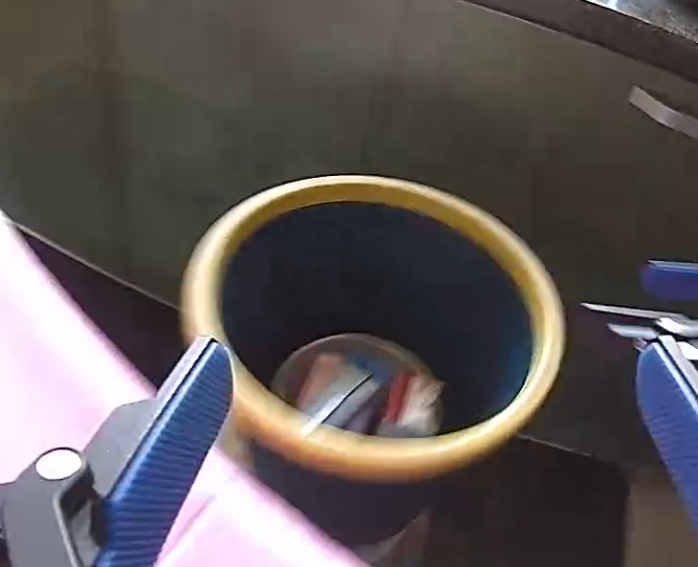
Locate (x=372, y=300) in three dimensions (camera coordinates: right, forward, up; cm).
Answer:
(1.9, 49.2, -1.4)

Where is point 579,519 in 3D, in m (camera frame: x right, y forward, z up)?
(0.390, 0.932, -0.435)

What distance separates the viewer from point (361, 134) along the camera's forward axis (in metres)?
0.649

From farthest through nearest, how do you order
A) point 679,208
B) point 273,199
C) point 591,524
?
point 591,524, point 679,208, point 273,199

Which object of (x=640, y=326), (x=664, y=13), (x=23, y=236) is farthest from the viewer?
(x=23, y=236)

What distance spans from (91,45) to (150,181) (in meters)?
0.223

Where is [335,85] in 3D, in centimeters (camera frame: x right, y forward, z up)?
(-1.8, 61.8, 21.5)

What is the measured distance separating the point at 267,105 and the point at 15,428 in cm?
53.3

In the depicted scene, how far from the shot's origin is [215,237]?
374 millimetres

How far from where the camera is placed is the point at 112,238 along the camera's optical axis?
39.00 inches

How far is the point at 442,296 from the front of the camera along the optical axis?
1.531 feet

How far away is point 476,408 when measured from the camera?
16.94 inches

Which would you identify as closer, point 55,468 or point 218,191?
point 55,468

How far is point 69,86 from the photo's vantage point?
0.781 m

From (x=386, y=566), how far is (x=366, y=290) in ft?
0.921

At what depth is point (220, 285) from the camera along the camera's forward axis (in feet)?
1.179

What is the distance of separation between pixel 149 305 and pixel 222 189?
0.385 meters

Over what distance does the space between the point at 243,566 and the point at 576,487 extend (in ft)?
3.071

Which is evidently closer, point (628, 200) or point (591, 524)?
point (628, 200)

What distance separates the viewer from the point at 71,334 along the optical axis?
25.3cm

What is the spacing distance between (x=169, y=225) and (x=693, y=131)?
0.744 m

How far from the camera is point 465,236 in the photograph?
0.427m

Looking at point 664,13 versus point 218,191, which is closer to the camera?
point 664,13
